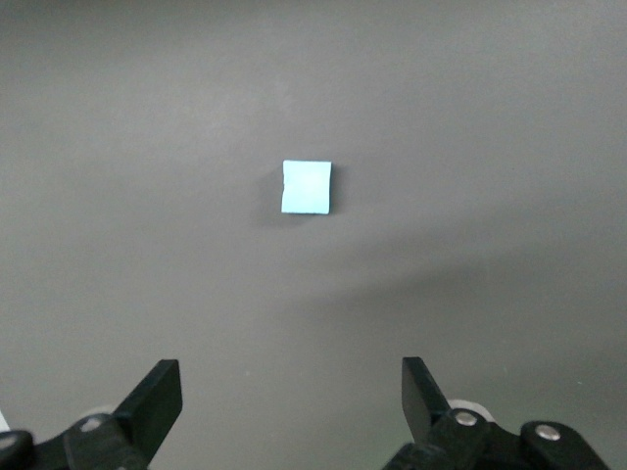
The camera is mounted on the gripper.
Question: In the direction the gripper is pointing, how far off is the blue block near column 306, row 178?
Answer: 303 millimetres ahead.

